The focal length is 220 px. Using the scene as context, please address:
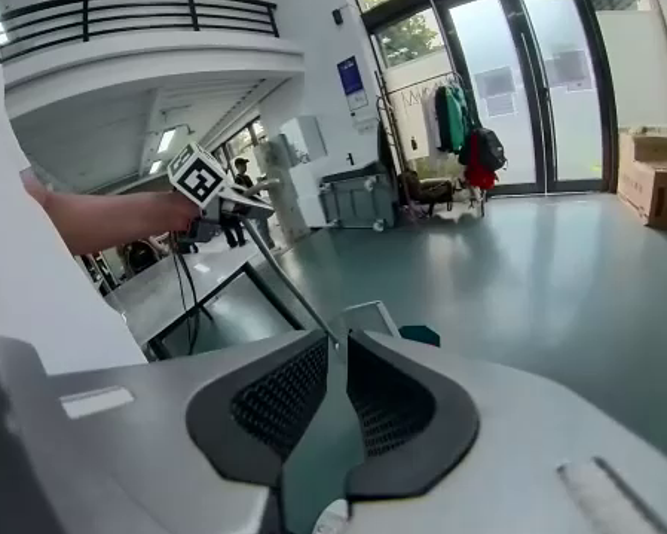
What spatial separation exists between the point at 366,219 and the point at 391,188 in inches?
20.27

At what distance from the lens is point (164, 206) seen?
305 millimetres

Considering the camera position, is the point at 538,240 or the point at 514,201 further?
the point at 514,201

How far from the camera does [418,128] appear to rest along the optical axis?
7.072 ft

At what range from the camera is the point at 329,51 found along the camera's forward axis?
6.797 feet

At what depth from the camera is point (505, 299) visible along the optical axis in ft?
3.77

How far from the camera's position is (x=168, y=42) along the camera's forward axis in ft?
3.87

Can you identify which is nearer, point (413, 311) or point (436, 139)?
point (413, 311)

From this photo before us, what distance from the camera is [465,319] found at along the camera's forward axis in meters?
1.17

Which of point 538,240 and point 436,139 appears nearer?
point 538,240

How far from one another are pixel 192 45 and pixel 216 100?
179.5 cm

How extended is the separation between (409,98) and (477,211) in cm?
150.4

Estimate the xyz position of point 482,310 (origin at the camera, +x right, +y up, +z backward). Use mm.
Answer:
(850, -277, -1172)

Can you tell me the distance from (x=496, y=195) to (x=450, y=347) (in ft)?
7.22

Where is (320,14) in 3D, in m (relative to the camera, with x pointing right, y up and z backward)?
(-0.206, 3.193, -1.778)

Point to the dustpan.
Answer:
[366,316]

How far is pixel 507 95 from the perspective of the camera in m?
1.55

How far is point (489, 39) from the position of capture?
1.27 m
